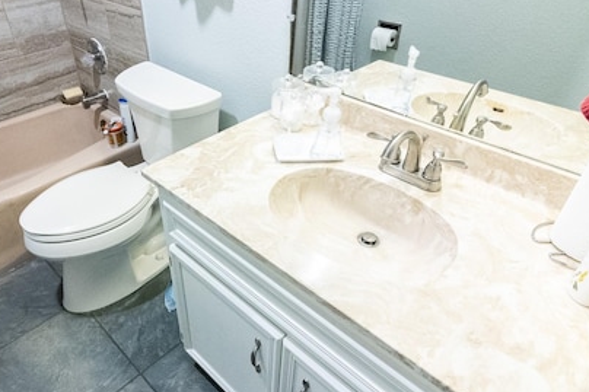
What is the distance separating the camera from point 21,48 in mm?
1886

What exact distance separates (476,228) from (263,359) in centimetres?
54

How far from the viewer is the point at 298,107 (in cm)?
111

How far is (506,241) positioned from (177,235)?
2.35ft

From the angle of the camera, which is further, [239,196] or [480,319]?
[239,196]

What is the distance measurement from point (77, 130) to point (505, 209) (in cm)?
214

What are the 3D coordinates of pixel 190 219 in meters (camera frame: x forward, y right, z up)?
(0.90, -0.25, -0.05)

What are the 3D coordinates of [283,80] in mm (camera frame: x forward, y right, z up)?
(1143, -39, 329)

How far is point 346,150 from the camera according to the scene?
107 cm

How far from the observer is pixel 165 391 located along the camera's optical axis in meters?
1.27

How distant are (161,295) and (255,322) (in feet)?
2.85

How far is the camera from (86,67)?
207cm

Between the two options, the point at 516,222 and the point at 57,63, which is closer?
the point at 516,222

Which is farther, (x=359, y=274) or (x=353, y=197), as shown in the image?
(x=353, y=197)

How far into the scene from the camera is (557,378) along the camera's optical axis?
601 millimetres

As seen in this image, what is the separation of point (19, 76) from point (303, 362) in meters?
2.10

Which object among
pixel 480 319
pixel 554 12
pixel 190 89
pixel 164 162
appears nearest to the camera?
pixel 480 319

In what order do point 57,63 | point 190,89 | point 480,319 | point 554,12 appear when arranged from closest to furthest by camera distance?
point 480,319, point 554,12, point 190,89, point 57,63

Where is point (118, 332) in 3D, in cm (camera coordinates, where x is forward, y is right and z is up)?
(143, -67, -52)

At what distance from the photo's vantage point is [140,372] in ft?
4.31

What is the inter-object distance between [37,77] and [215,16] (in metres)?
1.34

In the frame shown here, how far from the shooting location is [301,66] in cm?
120

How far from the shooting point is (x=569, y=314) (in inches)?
27.5
